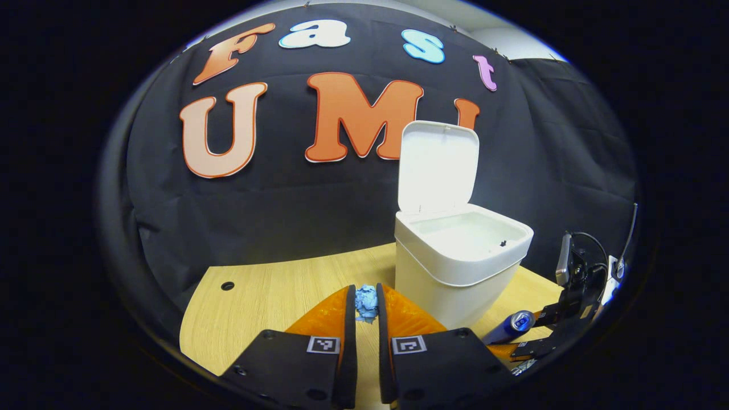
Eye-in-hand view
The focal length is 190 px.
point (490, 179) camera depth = 679 mm.
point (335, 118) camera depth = 444 mm.
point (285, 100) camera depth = 372 mm.
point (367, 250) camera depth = 692 mm.
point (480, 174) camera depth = 658 mm.
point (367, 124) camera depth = 479 mm.
